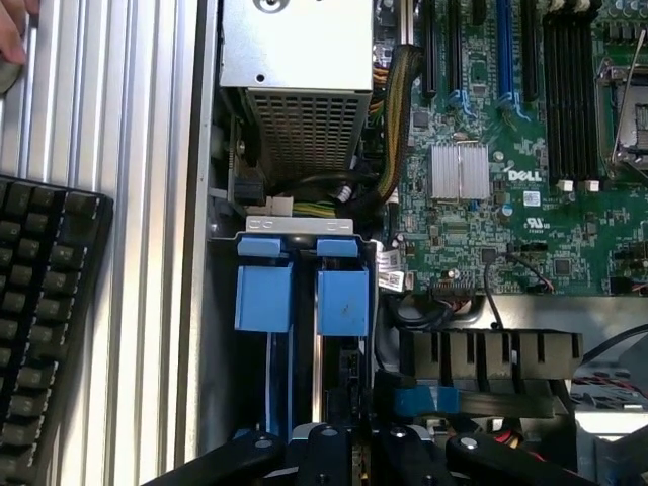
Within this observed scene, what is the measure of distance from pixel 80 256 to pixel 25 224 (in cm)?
4.3

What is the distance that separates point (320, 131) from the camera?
0.657ft

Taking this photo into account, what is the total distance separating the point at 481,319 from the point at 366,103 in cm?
21.1

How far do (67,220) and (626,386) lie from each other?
1.292 ft

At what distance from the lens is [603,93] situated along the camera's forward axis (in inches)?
12.38

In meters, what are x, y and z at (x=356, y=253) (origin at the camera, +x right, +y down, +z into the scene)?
(0.013, 0.002, 0.158)

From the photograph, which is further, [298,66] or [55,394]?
[55,394]

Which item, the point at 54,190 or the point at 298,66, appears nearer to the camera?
the point at 298,66

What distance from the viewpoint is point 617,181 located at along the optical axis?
309 mm

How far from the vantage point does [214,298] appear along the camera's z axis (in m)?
0.161

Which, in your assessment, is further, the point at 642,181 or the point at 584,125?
the point at 584,125

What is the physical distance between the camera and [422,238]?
30.1 cm

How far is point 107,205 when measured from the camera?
1.001 feet

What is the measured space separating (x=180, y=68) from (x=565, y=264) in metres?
0.349

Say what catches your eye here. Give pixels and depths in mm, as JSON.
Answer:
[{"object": "keyboard", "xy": [39, 315], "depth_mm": 276}]

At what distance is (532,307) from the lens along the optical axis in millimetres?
312

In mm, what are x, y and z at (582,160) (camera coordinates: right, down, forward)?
(201, -68, 305)

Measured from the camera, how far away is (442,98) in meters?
0.312
